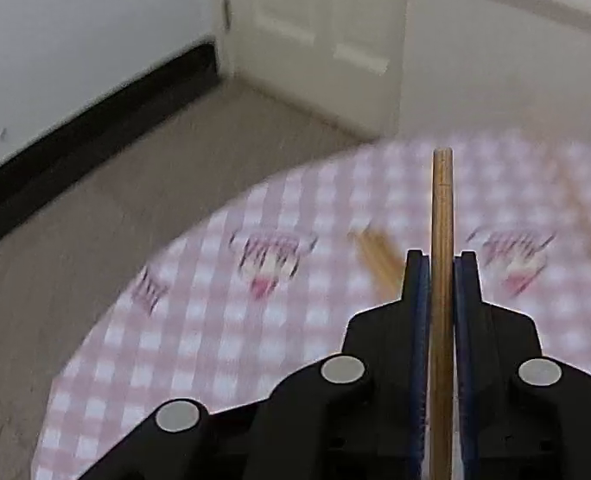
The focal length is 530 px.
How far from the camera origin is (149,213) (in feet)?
4.484

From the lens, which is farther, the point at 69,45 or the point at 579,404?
the point at 69,45

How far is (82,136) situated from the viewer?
1.534 meters

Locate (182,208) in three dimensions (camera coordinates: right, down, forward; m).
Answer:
(-0.294, -0.072, 1.366)

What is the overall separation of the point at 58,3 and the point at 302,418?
1.498 m

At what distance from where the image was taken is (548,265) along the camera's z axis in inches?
12.03

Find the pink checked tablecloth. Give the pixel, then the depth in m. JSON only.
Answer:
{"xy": [197, 293], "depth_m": 0.322}

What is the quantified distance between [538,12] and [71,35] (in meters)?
1.305

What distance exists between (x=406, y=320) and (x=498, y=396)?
25 mm

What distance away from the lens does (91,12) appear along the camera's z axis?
1.351 m

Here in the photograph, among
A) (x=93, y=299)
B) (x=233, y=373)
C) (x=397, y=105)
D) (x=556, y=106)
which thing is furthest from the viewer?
(x=93, y=299)

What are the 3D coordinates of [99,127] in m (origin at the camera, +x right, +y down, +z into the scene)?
(-0.622, -0.314, 1.564)

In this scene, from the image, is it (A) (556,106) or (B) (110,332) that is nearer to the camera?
(B) (110,332)

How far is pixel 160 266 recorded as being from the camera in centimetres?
33.8

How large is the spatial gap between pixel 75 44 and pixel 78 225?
501mm

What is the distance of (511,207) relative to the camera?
340mm

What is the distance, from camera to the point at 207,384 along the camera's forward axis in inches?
11.08

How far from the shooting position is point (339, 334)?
0.966ft
